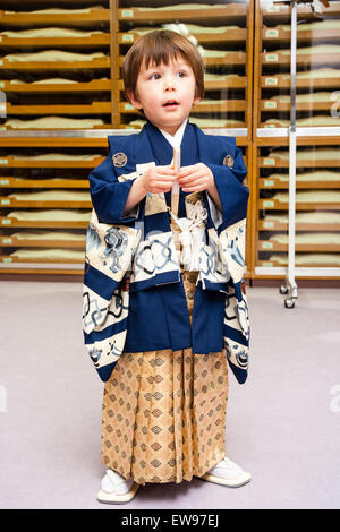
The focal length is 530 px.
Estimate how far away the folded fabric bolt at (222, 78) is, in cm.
335.9
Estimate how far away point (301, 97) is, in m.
3.295
